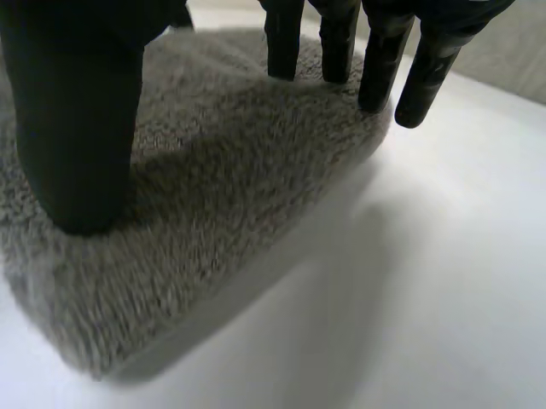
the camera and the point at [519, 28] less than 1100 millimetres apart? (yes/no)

Yes

